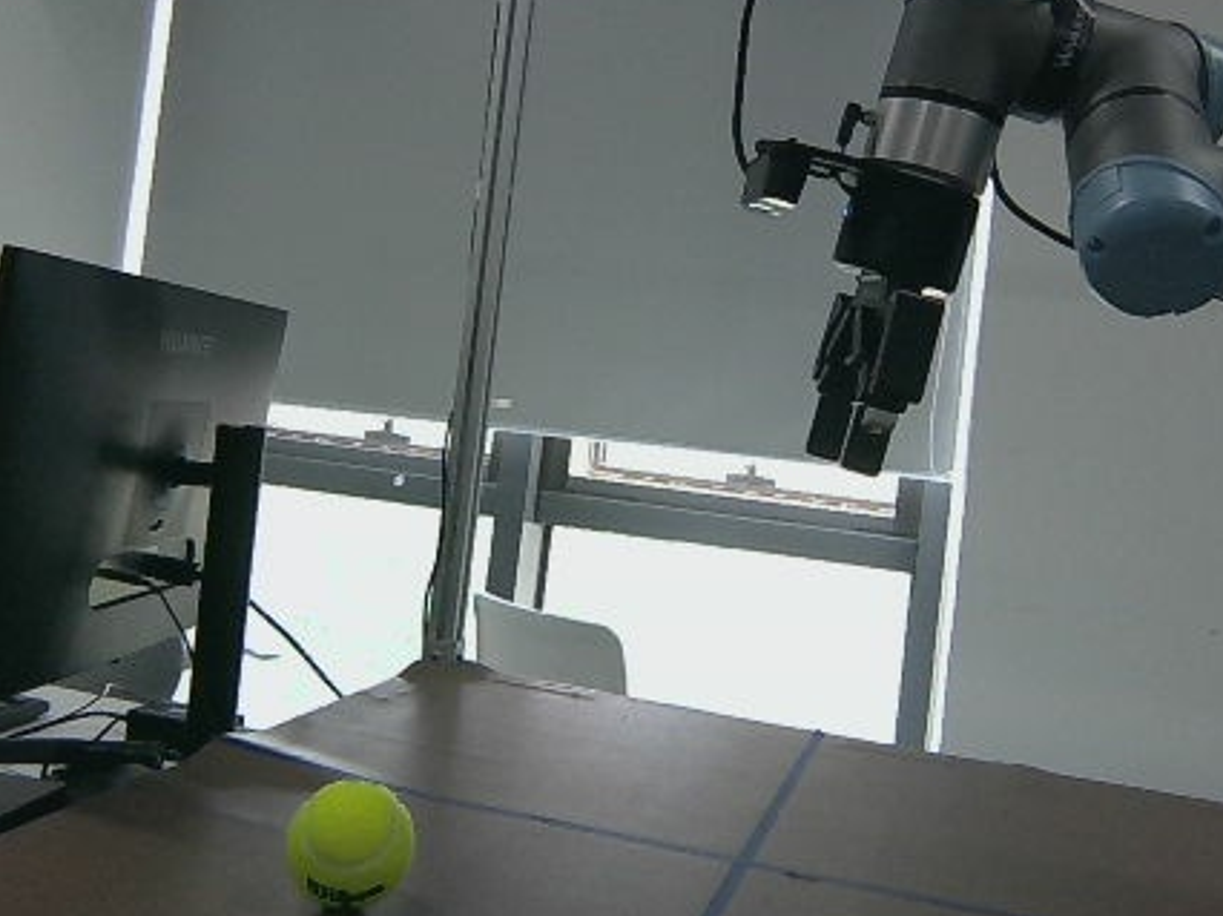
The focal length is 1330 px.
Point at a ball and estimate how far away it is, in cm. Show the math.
Location: (348, 831)
Edge pixels: (291, 872), (409, 812)
Apparent size = √((409 − 291)² + (872 − 812)²) = 132 px
Actual size ≈ 6.7 cm
Depth = focal length × actual size / apparent size = 1330 × 6.7 / 132 = 67.5 cm
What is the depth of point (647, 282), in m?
2.581
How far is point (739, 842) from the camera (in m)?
0.905
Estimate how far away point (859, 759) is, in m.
1.162
